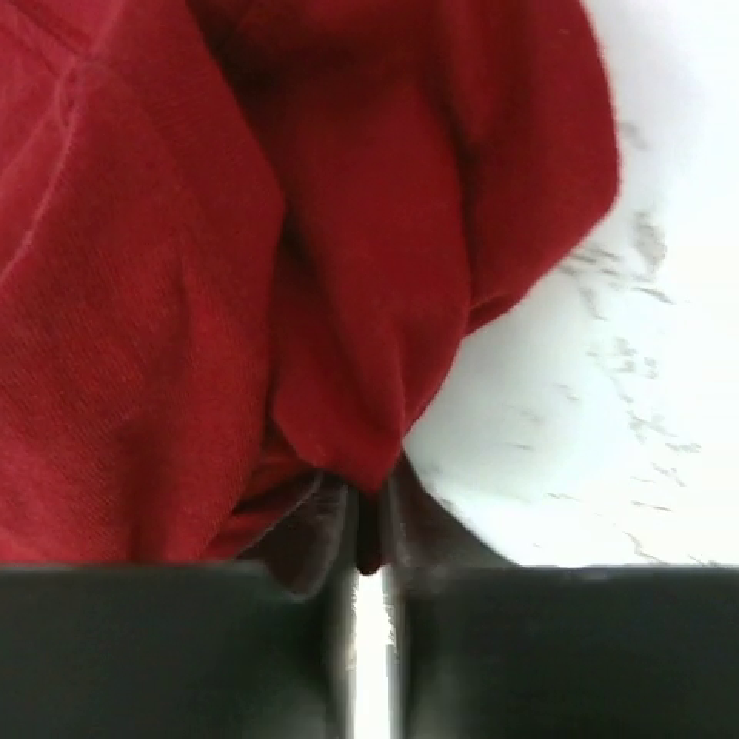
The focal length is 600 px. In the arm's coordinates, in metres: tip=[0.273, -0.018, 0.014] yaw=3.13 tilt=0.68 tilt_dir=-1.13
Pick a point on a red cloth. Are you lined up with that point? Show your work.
Red cloth: at (213, 231)
Spot straight below the gripper: (377, 447)
Error right in the image ≈ -0.021 m
Error up in the image ≈ 0.055 m
Image right, in the arm's axes = (cos(yaw), sin(yaw)) = (cos(3.13), sin(3.13)) = (-1.000, 0.012)
Image up, in the arm's axes = (-sin(yaw), cos(yaw)) = (-0.012, -1.000)
Move = error right × image right + error up × image up = -0.021 × (-1.000, 0.012) + 0.055 × (-0.012, -1.000) = (0.020, -0.055) m
New position = tip + move = (0.273, -0.018) + (0.020, -0.055) = (0.293, -0.073) m
Distance to move = √(0.020² + (-0.055)²) = 0.059 m
Lined up (within 0.02 m)? 0.059 ≥ 0.02, so no
